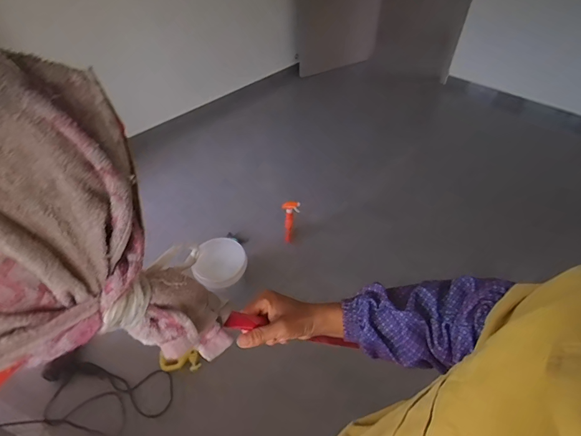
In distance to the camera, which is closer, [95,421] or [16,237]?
[16,237]

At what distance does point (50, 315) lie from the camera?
274 millimetres

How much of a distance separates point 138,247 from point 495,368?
0.904 feet

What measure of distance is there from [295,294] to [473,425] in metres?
1.754

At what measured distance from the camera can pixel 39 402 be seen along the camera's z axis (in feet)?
4.399

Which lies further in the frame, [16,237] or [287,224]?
[287,224]

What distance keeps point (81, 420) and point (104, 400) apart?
3.68 inches

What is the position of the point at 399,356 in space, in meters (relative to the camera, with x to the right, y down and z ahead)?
(0.140, 0.178, 0.460)

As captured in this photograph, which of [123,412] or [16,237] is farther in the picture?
[123,412]

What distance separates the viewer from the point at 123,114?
2.293 metres

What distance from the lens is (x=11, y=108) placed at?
213 mm

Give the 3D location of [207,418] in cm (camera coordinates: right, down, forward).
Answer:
(-31.1, 75.7, 134.8)

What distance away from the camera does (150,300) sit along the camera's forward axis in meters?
0.321

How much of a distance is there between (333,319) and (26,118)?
401mm

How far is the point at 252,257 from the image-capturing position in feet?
6.361

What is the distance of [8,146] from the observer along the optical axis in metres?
0.217

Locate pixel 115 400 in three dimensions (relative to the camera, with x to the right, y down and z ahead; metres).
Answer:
(-0.663, 0.694, 1.357)

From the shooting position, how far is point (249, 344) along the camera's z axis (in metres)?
0.456

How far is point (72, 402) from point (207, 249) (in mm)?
761

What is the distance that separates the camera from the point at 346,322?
483 mm

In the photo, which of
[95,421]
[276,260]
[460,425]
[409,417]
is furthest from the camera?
[276,260]

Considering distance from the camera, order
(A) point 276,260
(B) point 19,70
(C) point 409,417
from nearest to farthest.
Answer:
(B) point 19,70 < (C) point 409,417 < (A) point 276,260

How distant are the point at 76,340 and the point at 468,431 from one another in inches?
11.56
